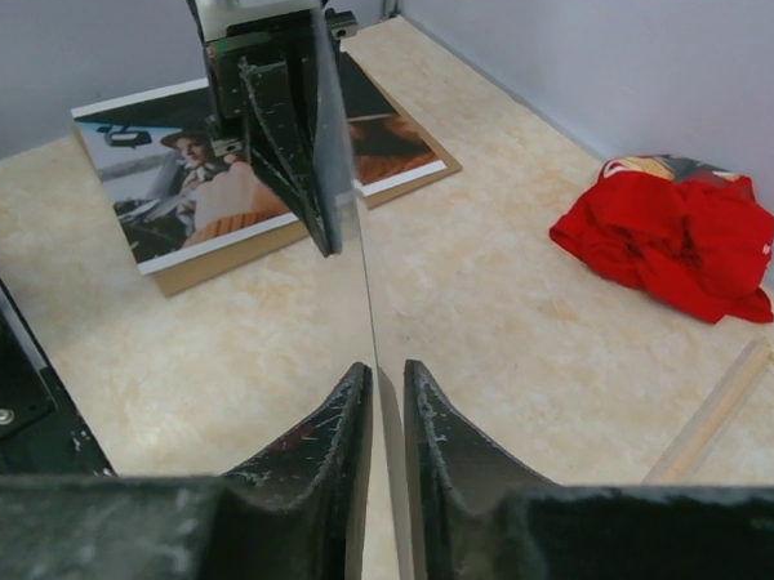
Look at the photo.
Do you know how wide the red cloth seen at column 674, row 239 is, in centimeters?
Roughly 13.9 cm.

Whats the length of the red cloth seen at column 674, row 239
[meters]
0.243 m, roughly.

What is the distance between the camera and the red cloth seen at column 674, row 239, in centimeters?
64.0 cm, roughly.

